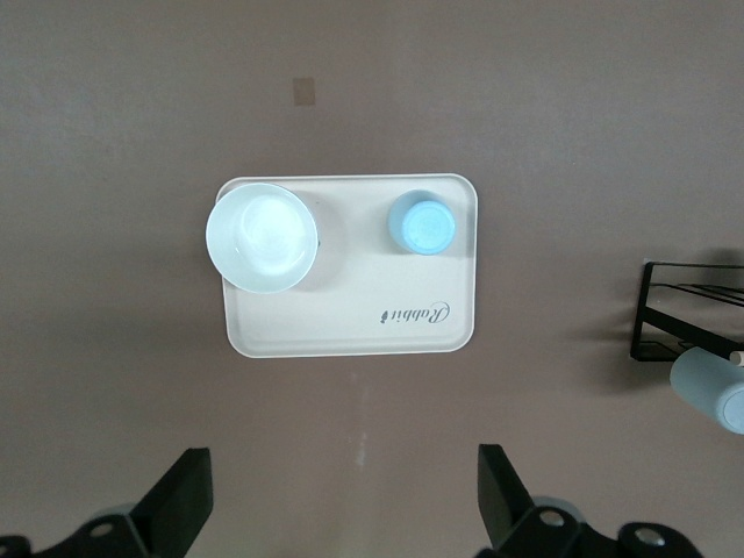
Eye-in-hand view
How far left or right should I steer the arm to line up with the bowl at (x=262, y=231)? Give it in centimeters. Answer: 12.3 left
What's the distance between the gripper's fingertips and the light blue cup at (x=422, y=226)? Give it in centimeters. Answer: 32.2
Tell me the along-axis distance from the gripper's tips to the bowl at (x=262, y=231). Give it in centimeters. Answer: 37.0
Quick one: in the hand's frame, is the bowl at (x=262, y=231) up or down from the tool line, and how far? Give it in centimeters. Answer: 9.1 up
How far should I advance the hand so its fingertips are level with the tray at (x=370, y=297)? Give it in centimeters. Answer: 40.0
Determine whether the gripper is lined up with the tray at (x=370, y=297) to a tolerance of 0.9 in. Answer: Yes.
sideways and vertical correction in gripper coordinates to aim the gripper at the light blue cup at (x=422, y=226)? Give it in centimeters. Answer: 5.7 right; 9.5 up
